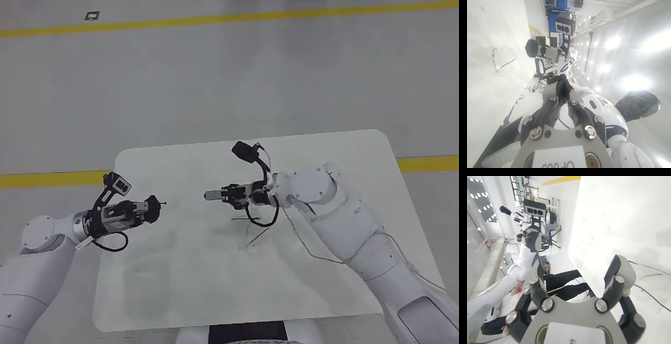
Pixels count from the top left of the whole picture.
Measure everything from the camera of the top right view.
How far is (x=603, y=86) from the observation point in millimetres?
4940

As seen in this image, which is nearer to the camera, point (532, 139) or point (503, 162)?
point (532, 139)

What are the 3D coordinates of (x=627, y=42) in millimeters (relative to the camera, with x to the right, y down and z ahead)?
(3062, -2011, 3509)

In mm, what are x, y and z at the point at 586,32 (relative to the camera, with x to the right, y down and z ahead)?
(1786, -4272, 5963)

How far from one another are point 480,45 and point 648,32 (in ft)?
15.728

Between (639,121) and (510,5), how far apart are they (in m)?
5.313

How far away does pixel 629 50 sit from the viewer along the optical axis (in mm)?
3428

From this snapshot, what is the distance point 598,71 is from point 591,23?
11.510ft

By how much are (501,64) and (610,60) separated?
5.219m

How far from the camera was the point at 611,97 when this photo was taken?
444.0cm

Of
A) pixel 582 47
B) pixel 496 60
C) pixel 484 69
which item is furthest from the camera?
pixel 582 47

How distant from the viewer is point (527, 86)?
2079mm

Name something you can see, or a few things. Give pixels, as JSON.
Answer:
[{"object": "pale strand", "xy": [494, 60]}, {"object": "zip tie", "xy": [508, 62]}]

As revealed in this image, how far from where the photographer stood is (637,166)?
0.838ft

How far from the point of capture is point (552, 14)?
4562 millimetres

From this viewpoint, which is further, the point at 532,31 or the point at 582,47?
the point at 582,47

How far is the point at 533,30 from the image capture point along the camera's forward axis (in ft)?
8.237

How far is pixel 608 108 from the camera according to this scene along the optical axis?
42.1 centimetres
